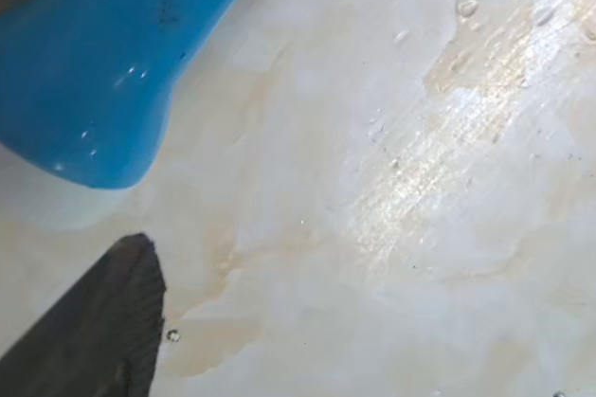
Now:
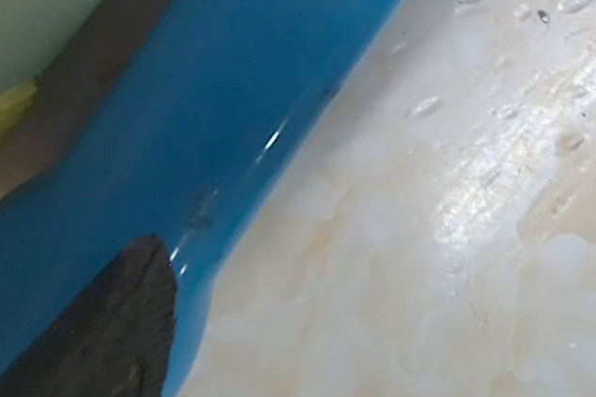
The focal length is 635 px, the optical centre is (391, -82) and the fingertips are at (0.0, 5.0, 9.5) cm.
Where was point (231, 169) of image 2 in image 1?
out of view
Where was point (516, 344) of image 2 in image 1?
[422, 186]
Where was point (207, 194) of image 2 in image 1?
out of view
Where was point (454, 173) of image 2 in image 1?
[372, 33]
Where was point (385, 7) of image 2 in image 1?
out of view
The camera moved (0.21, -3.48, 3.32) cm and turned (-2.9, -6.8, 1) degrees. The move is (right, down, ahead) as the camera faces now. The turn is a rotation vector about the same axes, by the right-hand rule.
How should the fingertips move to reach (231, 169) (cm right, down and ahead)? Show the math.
In image 1: out of view, so can't triangulate
Estimated depth: about 10.8 cm
Right of the camera: about -2.7 cm
Down from the camera: about 4.0 cm
From the fingertips = (right, down, depth) - fingertips = (-2.7, 4.0, 10.8) - (0.0, 5.0, 9.5) = (-2.7, -1.0, 1.3) cm
Would the fingertips close on that exact spot? no
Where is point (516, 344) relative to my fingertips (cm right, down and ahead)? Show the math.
In image 1: (422, 186)
Lens distortion: small
Without the rotation = (422, 186) rotated by (2.9, 6.8, -1) degrees = (501, 151)
Disparity in y = 151 - 344 = -193 px
Pixels from centre = 151 - (-82) = 233 px
Depth = (focal length * move down - pixels from centre * move ahead) / disparity = (635 * (-3.48) - 233 * 3.32) / (-193) = (-2209.8 - 773.56) / (-193) = -2983.36 / (-193) = 15.5 cm
Right of the camera: about 3.0 cm
Down from the camera: about 9.8 cm
From the fingertips = (right, down, depth) - fingertips = (3.0, 9.8, 15.5) - (0.0, 5.0, 9.5) = (3.0, 4.8, 6.0) cm
Would the fingertips close on that exact spot? no
